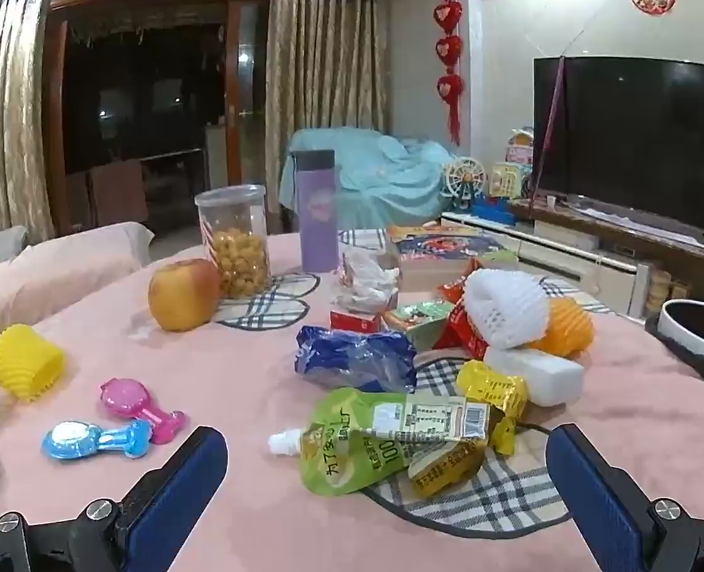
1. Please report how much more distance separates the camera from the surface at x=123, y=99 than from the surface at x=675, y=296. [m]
1.54
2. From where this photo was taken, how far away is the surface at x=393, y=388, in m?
0.28
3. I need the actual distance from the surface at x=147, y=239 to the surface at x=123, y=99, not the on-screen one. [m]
1.70
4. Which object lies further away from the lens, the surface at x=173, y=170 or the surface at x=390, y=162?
surface at x=173, y=170
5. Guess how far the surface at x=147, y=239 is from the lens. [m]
2.01
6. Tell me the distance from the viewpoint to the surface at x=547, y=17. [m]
1.56
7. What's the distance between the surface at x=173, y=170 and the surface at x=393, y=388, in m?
3.80
